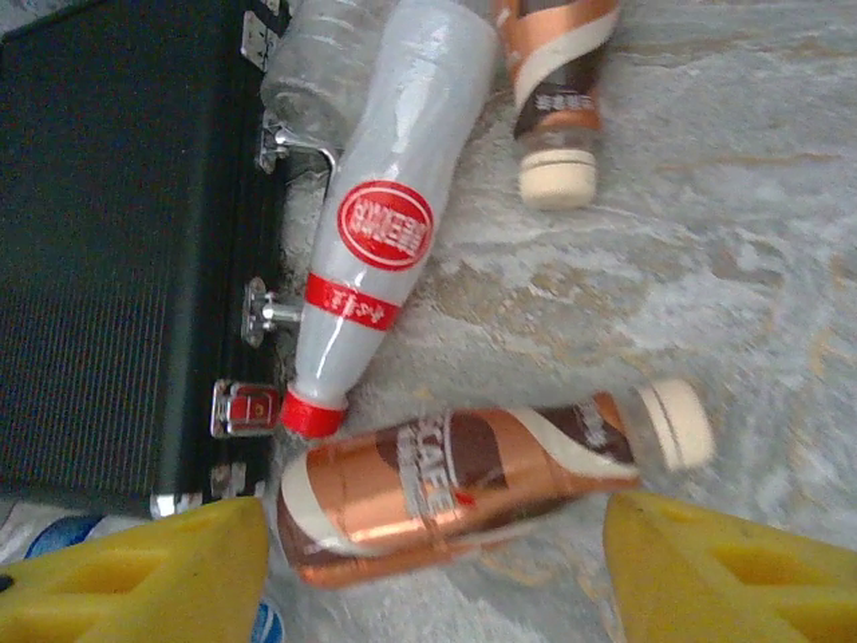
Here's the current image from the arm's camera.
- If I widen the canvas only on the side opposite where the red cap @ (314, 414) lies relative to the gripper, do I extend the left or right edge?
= right
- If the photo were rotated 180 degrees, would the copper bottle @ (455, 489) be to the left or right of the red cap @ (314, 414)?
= left
